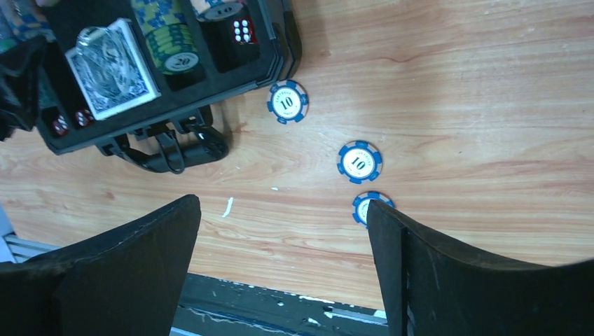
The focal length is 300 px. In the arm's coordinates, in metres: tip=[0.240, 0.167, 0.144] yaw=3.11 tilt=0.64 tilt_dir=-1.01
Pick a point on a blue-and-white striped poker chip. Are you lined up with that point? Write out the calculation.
Blue-and-white striped poker chip: pixel (287, 94)
Where the gripper would land, going straight down: (346, 137)
Error right in the picture ≈ -0.054 m
Error up in the picture ≈ 0.034 m
Picture right, in the arm's axes = (cos(yaw), sin(yaw)) = (cos(3.11), sin(3.11)) = (-1.000, 0.032)
Picture up, in the arm's axes = (-sin(yaw), cos(yaw)) = (-0.032, -1.000)
Move = error right × picture right + error up × picture up = -0.054 × (-1.000, 0.032) + 0.034 × (-0.032, -1.000) = (0.053, -0.036) m
Goal = tip + move = (0.240, 0.167) + (0.053, -0.036) = (0.293, 0.131) m
Distance to move = √(0.053² + (-0.036)²) = 0.064 m
Lined up (within 0.02 m)? 0.064 ≥ 0.02, so no
